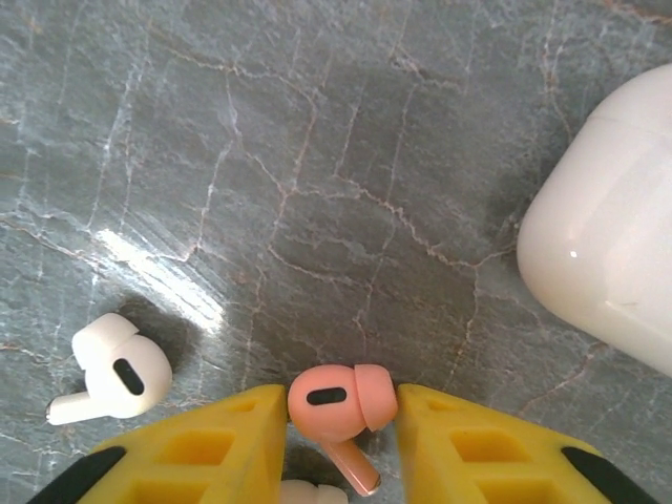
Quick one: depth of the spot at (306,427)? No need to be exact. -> 8 centimeters
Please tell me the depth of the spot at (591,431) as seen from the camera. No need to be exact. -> 9 centimeters
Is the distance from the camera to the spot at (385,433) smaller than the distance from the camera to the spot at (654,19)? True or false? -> false
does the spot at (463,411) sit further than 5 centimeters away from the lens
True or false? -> true
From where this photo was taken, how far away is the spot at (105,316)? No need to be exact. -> 9 centimeters
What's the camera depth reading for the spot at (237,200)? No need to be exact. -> 8 centimeters
